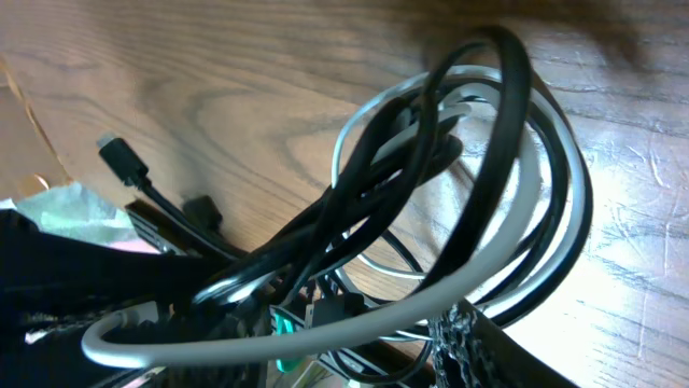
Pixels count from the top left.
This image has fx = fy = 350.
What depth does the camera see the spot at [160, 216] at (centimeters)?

49.2 cm.

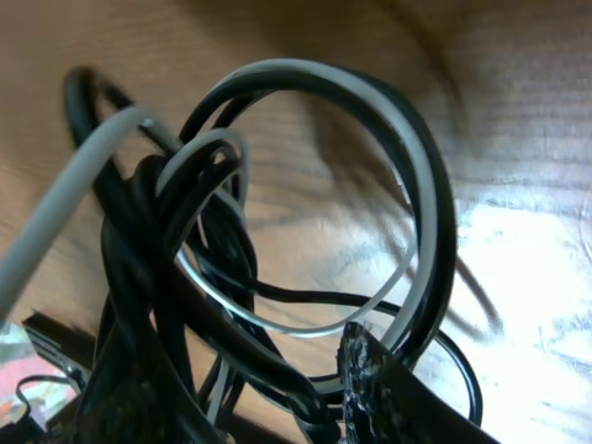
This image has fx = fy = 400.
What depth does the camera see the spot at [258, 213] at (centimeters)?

21.8 cm.

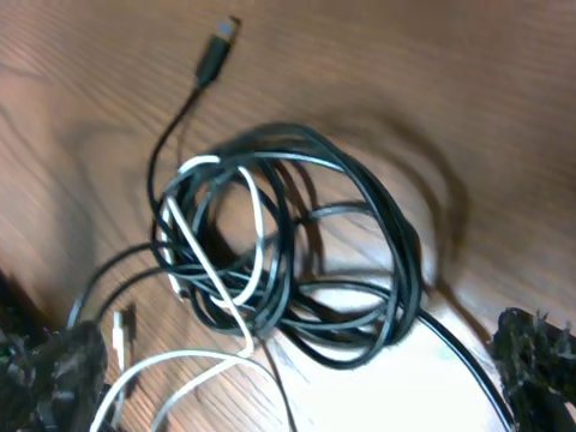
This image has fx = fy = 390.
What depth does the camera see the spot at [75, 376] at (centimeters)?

8.4 cm.

